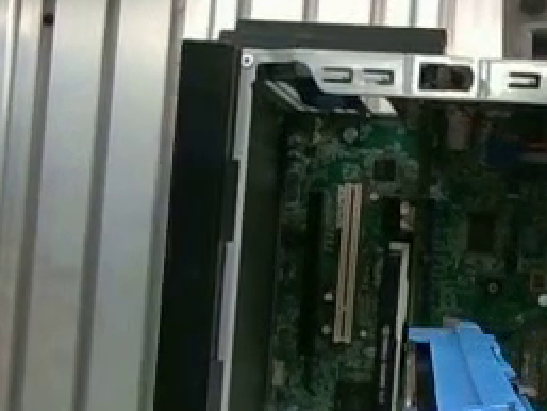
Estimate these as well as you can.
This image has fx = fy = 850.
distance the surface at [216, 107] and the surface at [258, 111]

3.3 cm

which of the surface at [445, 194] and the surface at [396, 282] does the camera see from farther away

the surface at [445, 194]

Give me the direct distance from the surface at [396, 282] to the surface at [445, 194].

8.5 cm

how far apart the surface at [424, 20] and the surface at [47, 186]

24.4 cm

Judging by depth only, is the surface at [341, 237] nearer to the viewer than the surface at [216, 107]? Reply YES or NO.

NO

